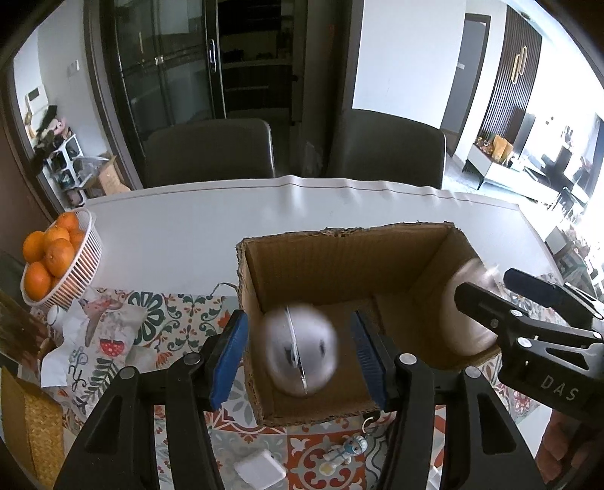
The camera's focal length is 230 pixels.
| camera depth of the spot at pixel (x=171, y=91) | 38.6 inches |
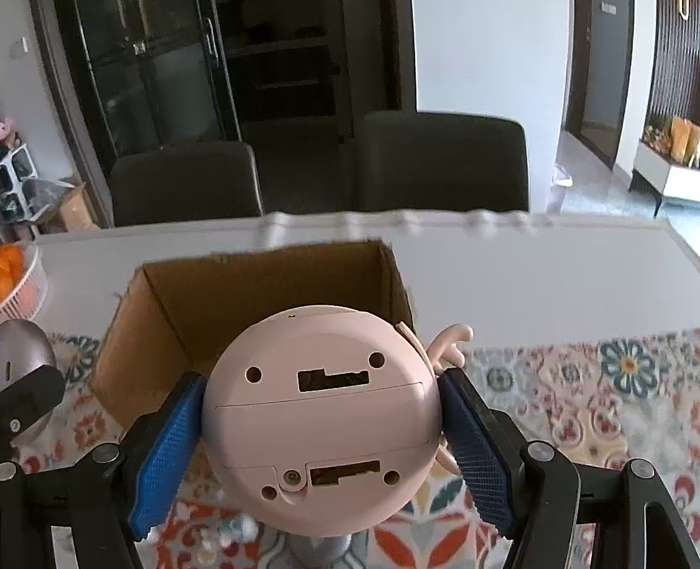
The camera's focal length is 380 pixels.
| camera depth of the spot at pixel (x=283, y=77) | 115.8 inches |
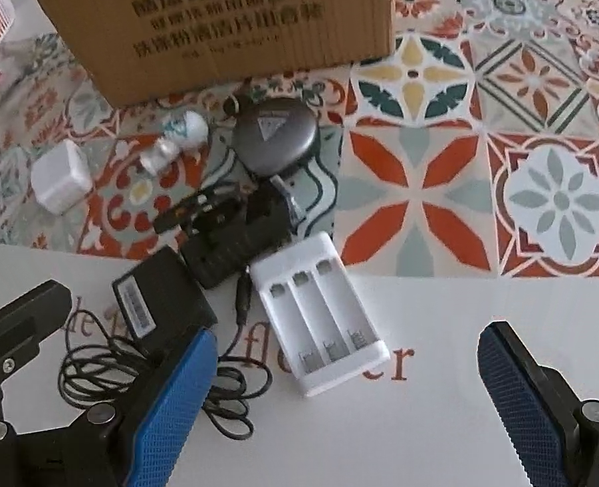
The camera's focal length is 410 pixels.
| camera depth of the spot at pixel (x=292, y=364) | 7.9 inches |
